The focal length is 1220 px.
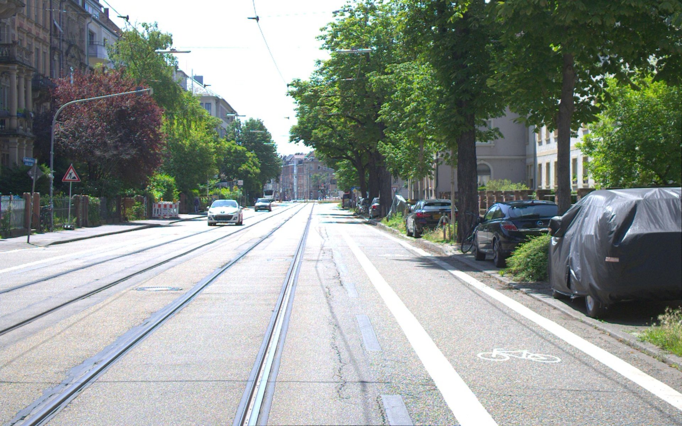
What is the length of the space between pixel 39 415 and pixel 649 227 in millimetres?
9044

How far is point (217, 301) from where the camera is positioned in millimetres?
17908

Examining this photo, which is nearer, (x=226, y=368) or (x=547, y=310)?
(x=226, y=368)

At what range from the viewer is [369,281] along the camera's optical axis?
882 inches

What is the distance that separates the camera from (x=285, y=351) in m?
12.2

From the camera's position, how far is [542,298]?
19.4m

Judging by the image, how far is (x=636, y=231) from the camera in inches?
598

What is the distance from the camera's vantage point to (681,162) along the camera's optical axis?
40.3 metres

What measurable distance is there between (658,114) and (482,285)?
21773 millimetres

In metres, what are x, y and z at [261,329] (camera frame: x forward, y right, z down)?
(14.01, -0.88, 1.39)

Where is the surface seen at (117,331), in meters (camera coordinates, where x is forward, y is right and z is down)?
(13.78, -2.50, 1.38)

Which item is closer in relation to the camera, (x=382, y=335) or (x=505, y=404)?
(x=505, y=404)

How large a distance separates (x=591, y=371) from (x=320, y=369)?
2553mm

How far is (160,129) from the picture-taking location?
68956 mm

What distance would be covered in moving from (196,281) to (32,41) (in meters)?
54.8

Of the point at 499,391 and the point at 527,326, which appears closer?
the point at 499,391

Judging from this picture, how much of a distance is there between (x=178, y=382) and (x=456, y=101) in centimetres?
2478

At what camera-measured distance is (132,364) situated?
11.1 meters

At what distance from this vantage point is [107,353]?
11.9 meters

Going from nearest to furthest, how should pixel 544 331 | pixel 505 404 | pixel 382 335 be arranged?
1. pixel 505 404
2. pixel 382 335
3. pixel 544 331

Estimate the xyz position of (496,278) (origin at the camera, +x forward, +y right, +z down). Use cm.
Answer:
(2413, 313, 138)

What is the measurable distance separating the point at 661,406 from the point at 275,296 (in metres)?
9.61

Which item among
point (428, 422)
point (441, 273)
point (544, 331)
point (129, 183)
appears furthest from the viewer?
point (129, 183)
